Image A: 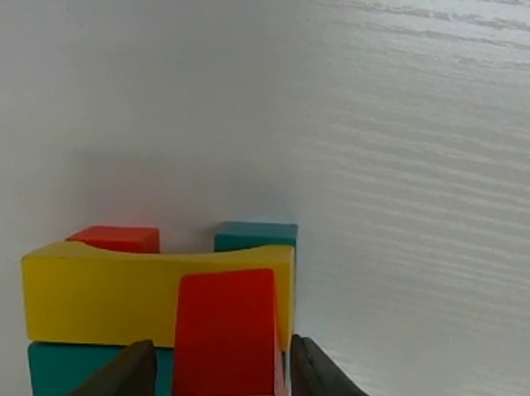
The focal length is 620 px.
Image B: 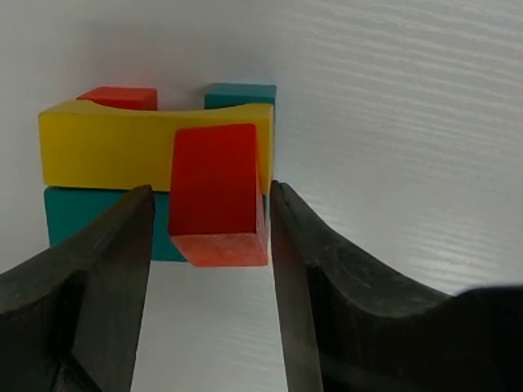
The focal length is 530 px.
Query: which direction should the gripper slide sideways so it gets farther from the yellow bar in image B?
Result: right
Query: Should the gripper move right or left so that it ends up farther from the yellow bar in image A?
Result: right
